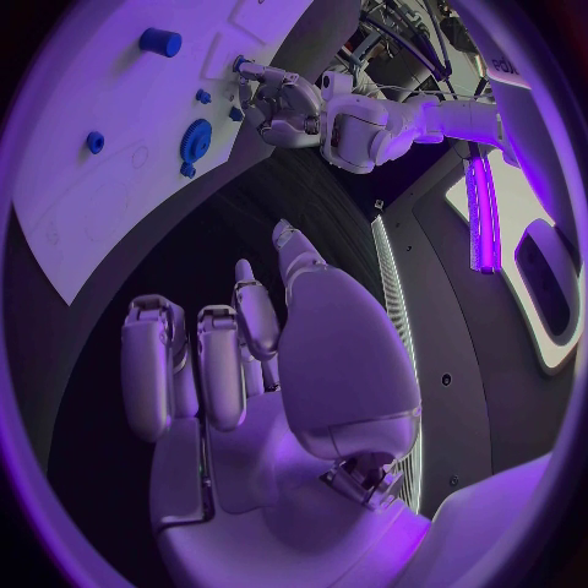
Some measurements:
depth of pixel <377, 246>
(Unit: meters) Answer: It's roughly 2.272 m from the lens.
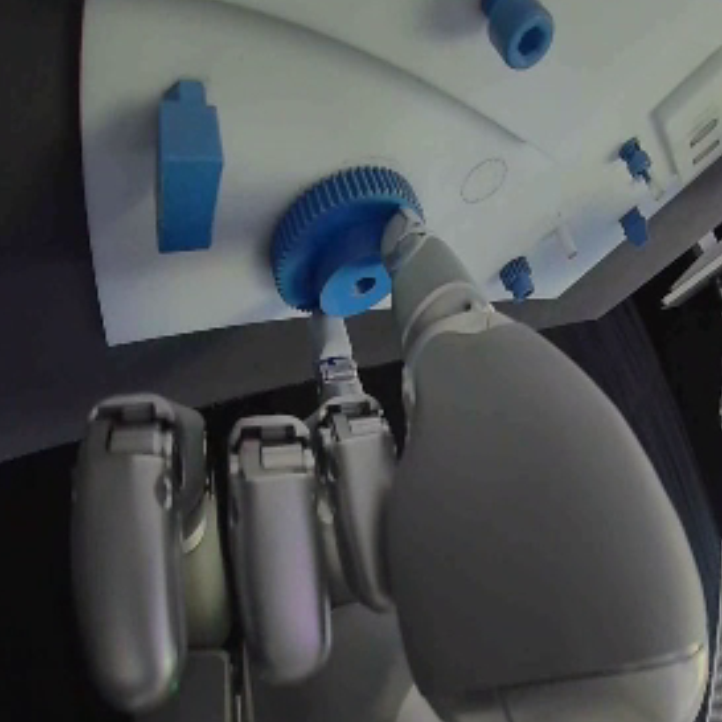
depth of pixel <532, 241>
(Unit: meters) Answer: It's roughly 0.215 m from the lens.
